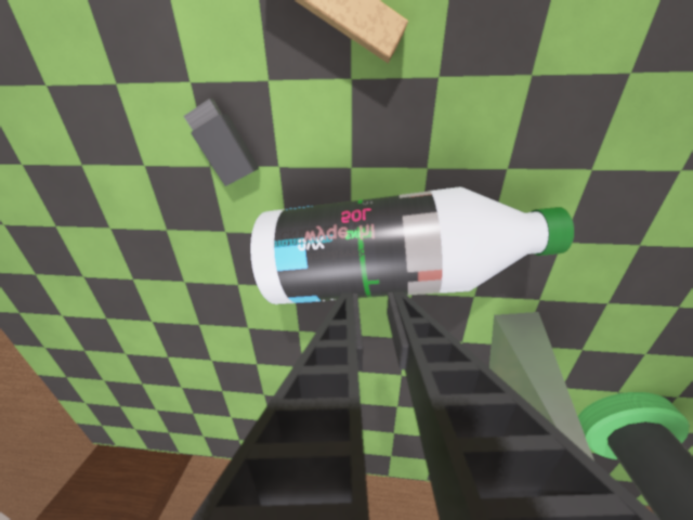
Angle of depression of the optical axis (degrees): 61
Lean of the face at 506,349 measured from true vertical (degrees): 1
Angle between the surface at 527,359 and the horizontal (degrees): 90
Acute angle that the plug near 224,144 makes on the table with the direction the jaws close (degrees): 66
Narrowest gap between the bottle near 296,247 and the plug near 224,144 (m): 0.030
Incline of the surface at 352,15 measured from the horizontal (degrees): 0
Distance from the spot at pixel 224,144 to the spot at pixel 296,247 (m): 0.094
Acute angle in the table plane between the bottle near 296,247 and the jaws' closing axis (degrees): 8
